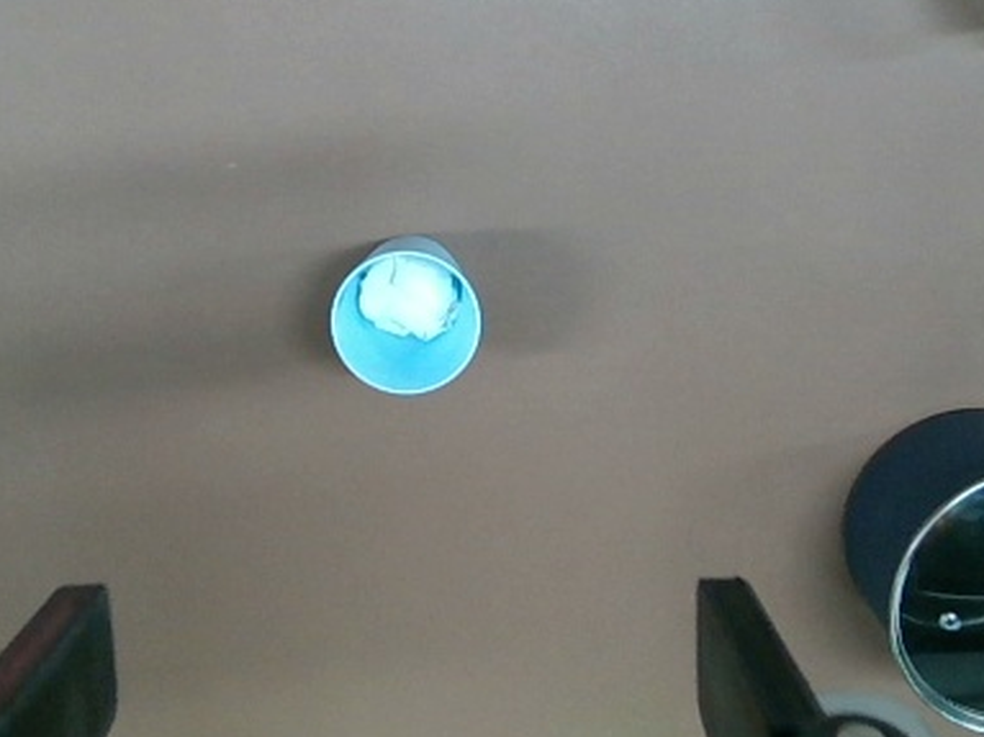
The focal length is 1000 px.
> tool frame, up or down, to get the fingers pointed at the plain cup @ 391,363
Move the gripper down.
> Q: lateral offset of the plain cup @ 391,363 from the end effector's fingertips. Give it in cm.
Approximately 3.0 cm left.
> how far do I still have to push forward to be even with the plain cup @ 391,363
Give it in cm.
Roughly 37.6 cm.
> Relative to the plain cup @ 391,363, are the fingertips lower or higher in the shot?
In the shot, the fingertips appear lower than the plain cup @ 391,363.
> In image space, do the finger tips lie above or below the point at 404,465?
The finger tips appear below the point at 404,465 in the image.
